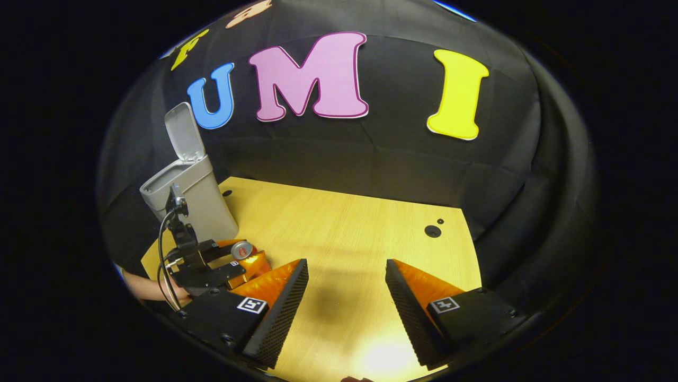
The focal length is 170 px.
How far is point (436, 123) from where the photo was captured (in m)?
0.361

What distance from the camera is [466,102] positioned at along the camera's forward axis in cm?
28.0

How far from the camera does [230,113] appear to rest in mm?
467

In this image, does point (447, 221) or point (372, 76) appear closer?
point (372, 76)

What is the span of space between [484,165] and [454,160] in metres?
0.118

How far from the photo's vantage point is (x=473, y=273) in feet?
1.062

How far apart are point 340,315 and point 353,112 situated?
56.2 centimetres

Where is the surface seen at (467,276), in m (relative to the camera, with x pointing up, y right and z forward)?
(-0.253, 0.353, 0.322)

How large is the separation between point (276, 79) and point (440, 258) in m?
0.755

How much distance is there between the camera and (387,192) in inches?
23.08

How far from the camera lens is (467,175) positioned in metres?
0.433

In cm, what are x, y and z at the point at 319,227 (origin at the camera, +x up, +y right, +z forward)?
(-11.1, -6.4, 50.8)

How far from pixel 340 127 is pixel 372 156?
138mm

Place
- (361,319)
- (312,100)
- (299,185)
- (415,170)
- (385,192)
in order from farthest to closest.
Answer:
(299,185) > (385,192) > (415,170) > (312,100) > (361,319)

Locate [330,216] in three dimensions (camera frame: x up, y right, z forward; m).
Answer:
(-0.077, -0.034, 0.549)

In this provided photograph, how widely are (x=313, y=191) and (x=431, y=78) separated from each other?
600mm

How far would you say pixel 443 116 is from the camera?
0.338 m

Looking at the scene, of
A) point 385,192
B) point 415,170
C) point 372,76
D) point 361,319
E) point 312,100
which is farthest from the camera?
point 385,192

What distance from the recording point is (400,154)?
462 millimetres

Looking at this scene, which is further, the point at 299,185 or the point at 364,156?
the point at 299,185

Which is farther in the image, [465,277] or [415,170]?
[415,170]

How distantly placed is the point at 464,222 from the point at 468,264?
0.201 m

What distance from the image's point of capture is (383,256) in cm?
41.5
